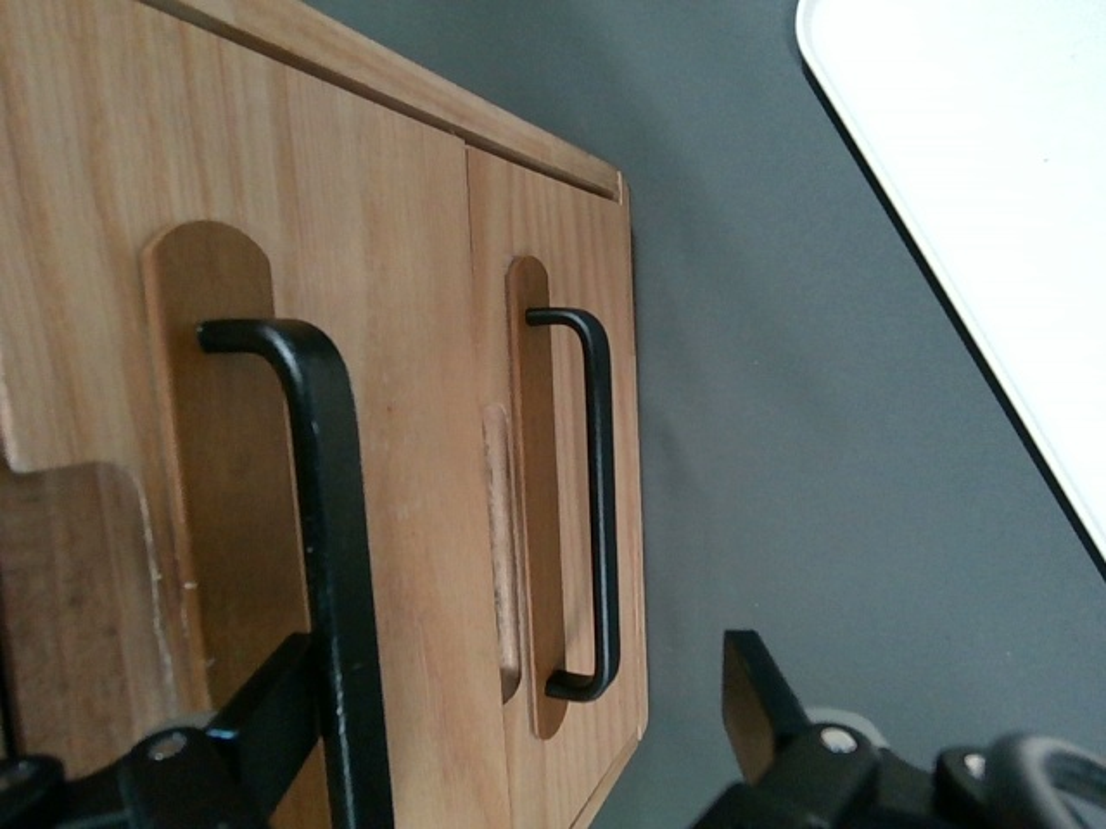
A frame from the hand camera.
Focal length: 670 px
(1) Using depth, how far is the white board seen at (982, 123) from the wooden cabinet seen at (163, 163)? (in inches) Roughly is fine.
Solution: The white board seen at (982, 123) and the wooden cabinet seen at (163, 163) are 13 inches apart.
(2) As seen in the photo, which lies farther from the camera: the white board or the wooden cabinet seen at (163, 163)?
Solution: Between the wooden cabinet seen at (163, 163) and the white board, the one that lies farther from the camera is the white board.
